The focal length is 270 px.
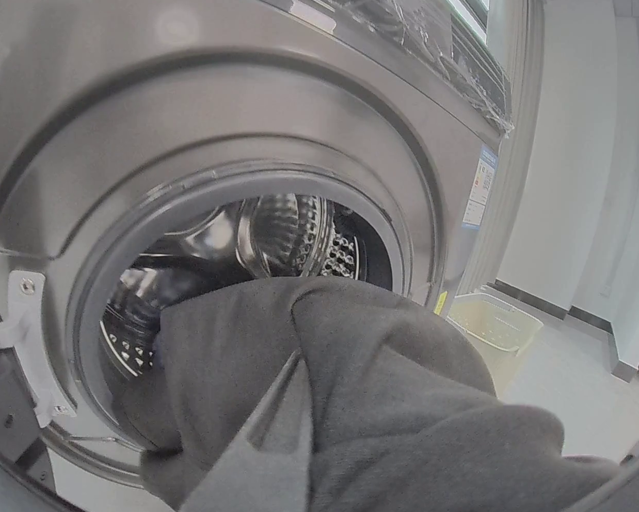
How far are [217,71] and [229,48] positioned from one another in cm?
1.5

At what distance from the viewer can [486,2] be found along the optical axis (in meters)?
1.134

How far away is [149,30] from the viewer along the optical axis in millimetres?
91

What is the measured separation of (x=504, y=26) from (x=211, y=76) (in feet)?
6.441

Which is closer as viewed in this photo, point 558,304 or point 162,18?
point 162,18

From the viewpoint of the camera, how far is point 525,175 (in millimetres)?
1866

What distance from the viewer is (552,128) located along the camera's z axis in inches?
64.28

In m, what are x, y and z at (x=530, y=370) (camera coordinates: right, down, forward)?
(0.989, 0.585, 1.048)

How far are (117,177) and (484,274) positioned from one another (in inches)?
90.48

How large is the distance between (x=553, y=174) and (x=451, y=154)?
2385 millimetres

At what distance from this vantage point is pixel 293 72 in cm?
14.3

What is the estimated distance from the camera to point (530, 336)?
0.688 meters

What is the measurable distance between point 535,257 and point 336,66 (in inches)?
100.77

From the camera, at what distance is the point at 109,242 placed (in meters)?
0.130

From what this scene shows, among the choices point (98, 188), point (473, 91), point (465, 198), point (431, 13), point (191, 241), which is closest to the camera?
point (98, 188)

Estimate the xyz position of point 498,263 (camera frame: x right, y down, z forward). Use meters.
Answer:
(1.569, 0.113, 2.110)

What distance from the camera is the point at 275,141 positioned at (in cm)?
16.2

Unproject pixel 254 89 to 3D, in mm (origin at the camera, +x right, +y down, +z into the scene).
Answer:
(-40, -99, 138)

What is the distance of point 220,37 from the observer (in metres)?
0.110

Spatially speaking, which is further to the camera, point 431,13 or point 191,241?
point 191,241

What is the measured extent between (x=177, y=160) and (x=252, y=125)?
0.050 metres

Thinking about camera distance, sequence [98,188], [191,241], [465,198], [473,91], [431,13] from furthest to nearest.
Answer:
[191,241], [465,198], [473,91], [431,13], [98,188]

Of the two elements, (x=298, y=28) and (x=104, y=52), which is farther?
(x=298, y=28)
